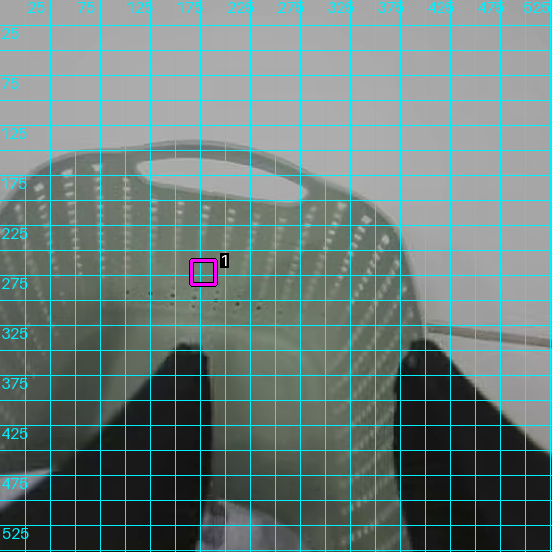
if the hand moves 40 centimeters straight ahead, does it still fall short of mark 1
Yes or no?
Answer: no
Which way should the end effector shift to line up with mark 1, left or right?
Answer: left
